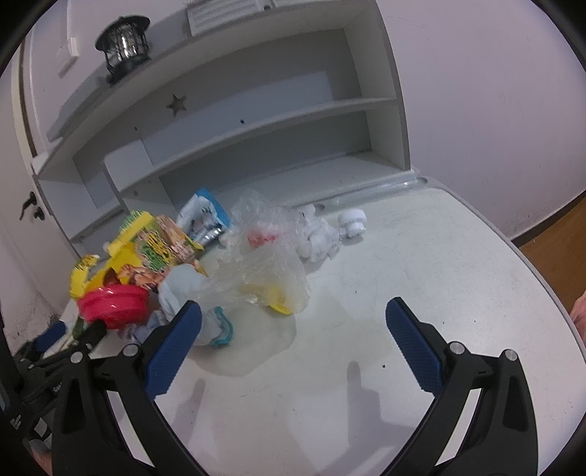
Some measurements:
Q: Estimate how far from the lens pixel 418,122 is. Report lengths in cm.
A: The depth is 40.9 centimeters.
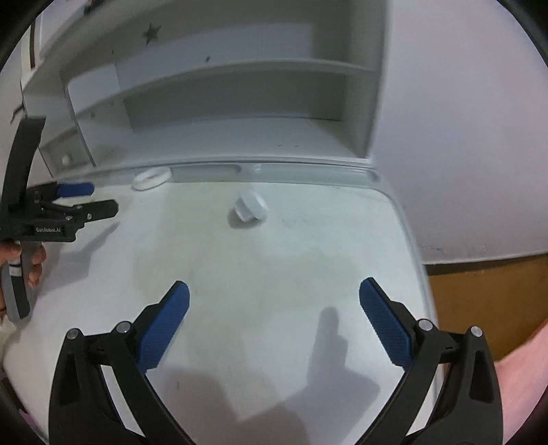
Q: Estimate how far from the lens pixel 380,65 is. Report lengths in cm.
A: The depth is 17.3 centimeters.
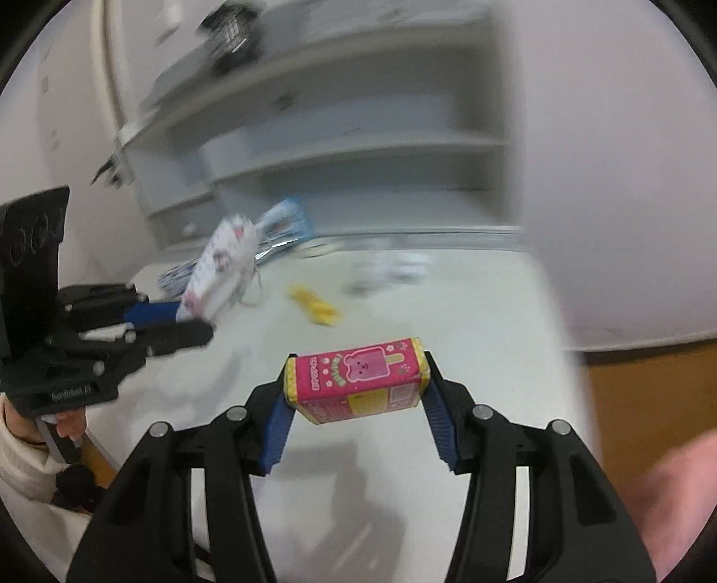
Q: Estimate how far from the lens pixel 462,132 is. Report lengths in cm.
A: The depth is 37.3 centimeters.
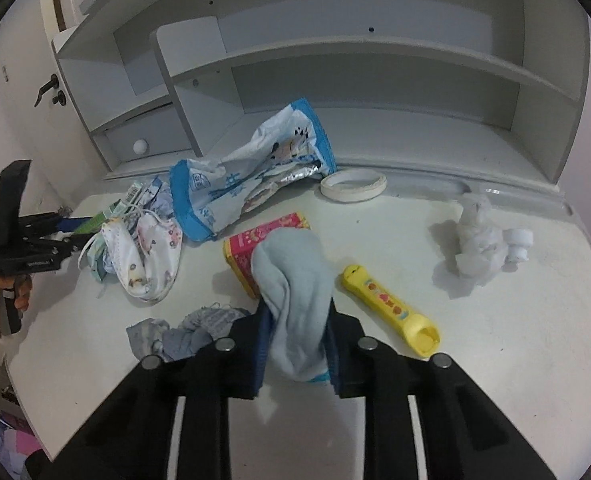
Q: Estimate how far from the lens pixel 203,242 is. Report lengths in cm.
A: The depth is 20.8 centimeters.
